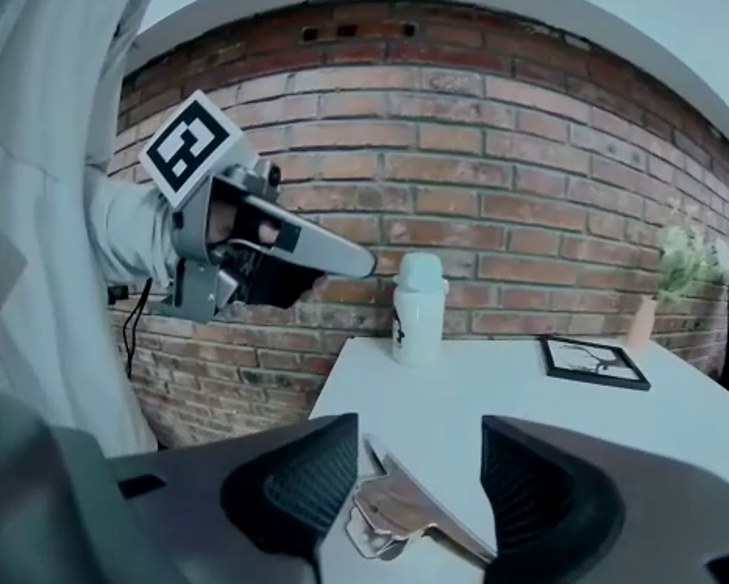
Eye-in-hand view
The z-distance from the camera to the spot at [297, 378] is 552 millimeters.
Measured from the camera, the spot at [280, 367] is 551 millimeters away.
The spot at [587, 108] lies at a distance from the spot at [297, 378] of about 884 millimeters.
Along the camera's viewing axis, the spot at [342, 208] is 427 millimeters out.
